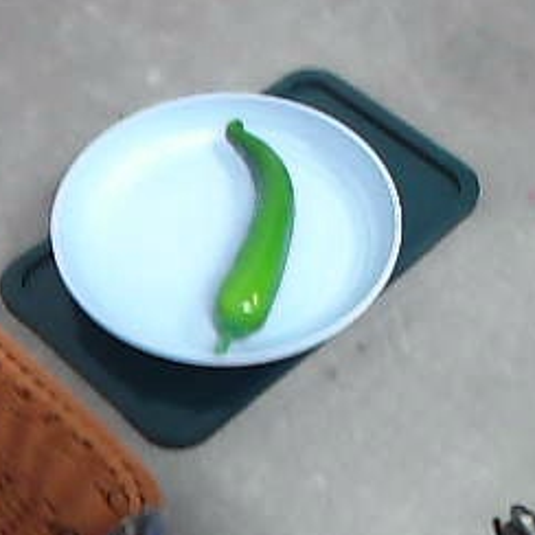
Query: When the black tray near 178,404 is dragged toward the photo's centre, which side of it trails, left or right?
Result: left
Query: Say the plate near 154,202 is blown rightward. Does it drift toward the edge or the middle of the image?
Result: the middle
